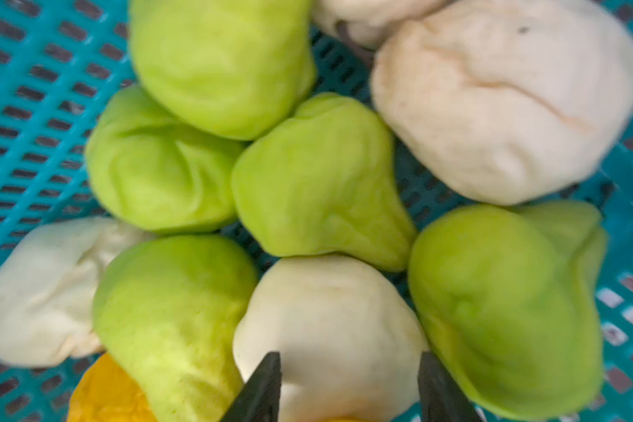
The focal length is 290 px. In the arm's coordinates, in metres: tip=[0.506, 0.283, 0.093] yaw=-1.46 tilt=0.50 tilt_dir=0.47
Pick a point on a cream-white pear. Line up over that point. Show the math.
Cream-white pear: at (327, 327)
Going straight down, the gripper lands at: (350, 367)
Gap right in the image ≈ -0.007 m
Gap up in the image ≈ 0.014 m
Image right, in the arm's axes = (cos(yaw), sin(yaw)) = (cos(-1.46), sin(-1.46)) = (0.111, -0.994)
Image up, in the arm's axes = (-sin(yaw), cos(yaw)) = (0.994, 0.111)
Move = gap right × image right + gap up × image up = -0.007 × (0.111, -0.994) + 0.014 × (0.994, 0.111) = (0.013, 0.009) m
Target = tip + move = (0.506, 0.283) + (0.013, 0.009) = (0.519, 0.292) m
Distance to move = √(0.013² + 0.009²) = 0.016 m
Lined up already (within 0.02 m)? 0.016 < 0.02, so yes
